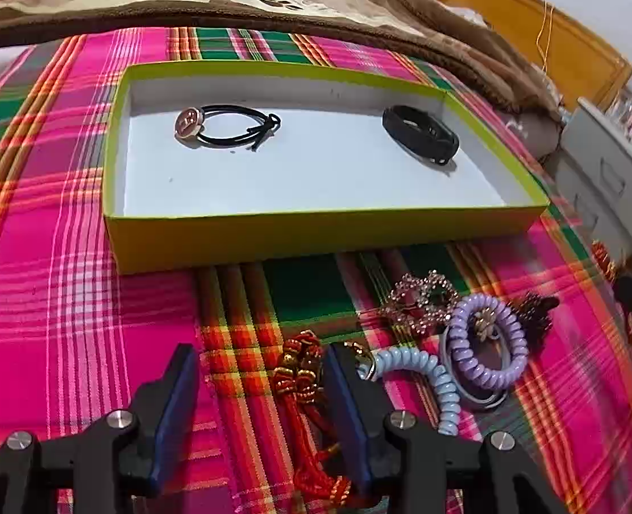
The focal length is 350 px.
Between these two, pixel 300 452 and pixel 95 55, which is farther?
pixel 95 55

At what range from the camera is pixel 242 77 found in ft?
0.730

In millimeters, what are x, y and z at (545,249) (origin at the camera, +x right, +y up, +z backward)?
(191, 7, -243)

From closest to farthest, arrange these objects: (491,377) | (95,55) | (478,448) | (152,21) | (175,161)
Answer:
(478,448) → (491,377) → (175,161) → (95,55) → (152,21)

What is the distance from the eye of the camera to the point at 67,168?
15.6 cm

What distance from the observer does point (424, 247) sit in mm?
194

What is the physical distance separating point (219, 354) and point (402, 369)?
0.253 ft

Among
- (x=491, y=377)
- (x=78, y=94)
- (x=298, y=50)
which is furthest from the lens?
(x=298, y=50)

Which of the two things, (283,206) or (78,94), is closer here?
(283,206)

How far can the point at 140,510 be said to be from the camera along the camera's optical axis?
0.264 feet

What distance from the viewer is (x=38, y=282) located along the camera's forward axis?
11.4 cm

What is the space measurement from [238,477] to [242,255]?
8.8 cm

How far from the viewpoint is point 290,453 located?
4.31 inches

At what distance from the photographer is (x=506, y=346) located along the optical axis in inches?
6.51

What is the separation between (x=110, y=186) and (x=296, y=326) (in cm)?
9.6

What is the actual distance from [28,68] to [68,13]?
259 mm

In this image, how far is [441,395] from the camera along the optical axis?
0.135 meters

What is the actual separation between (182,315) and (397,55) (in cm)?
45.7

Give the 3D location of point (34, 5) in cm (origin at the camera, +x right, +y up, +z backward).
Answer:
(-56.4, 55.4, -41.2)

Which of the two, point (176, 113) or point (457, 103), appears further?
point (457, 103)

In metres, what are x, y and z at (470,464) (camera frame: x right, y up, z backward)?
(0.040, -0.050, -0.069)

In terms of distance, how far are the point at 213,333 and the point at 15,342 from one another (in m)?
0.084

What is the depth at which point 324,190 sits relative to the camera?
0.196 metres
